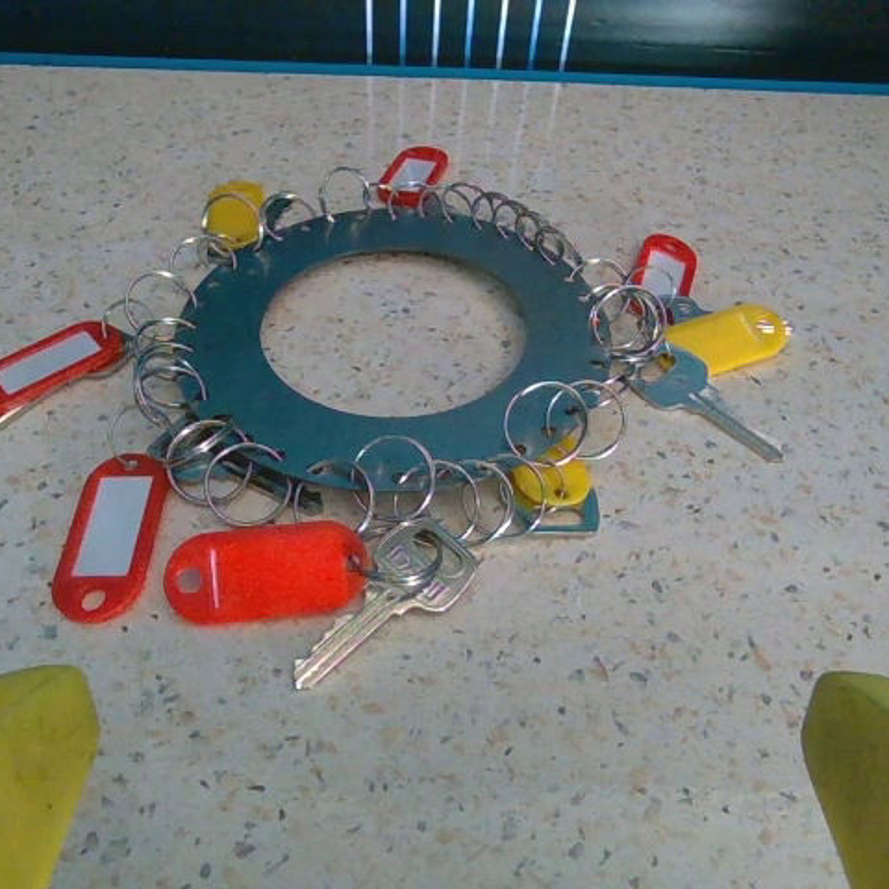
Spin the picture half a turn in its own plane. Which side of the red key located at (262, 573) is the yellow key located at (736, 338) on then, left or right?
Left.
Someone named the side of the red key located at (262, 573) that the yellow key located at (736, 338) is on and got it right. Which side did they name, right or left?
Right.
